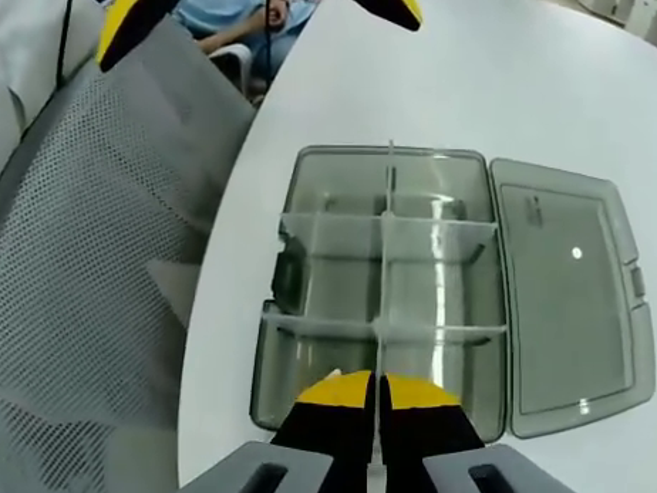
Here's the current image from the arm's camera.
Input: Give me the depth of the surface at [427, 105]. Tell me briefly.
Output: Somewhere near 9.8 inches.
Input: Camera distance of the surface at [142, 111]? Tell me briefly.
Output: That's 7.8 inches.
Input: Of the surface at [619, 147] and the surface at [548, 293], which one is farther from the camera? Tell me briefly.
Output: The more distant is the surface at [619, 147].
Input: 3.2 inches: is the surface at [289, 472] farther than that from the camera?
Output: No.
